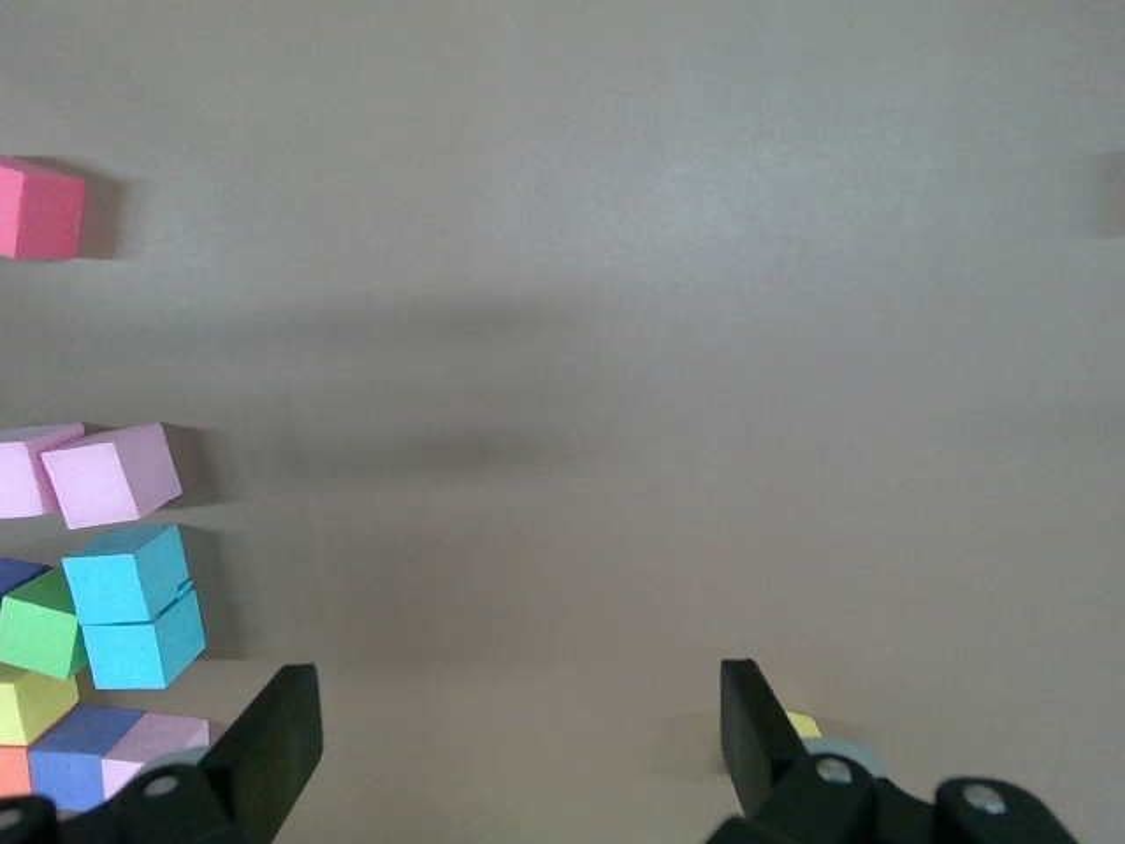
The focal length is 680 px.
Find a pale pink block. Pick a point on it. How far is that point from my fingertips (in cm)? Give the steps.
Where the fingertips would meet: at (522, 672), depth ~ 16.4 cm
Pale pink block: at (25, 484), depth ~ 51.4 cm
Forward = object depth - fingertip depth = 51.4 - 16.4 = 35.0 cm
Right of the fingertips ~ -40.2 cm
Down from the fingertips ~ -1.4 cm
Distance = sqrt(forward**2 + right**2 + down**2) = sqrt(35.0**2 + (-40.2)**2 + (-1.4)**2) = 53.3 cm
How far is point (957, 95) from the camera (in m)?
0.480
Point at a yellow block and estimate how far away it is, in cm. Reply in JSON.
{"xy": [32, 698], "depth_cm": 57.3}
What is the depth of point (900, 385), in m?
0.530
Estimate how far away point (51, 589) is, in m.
0.562
